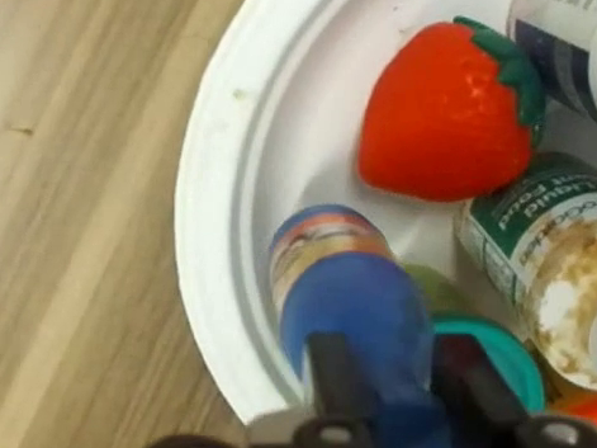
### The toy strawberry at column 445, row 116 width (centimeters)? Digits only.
4.3

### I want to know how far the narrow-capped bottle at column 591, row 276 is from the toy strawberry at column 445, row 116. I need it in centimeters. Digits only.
5.2

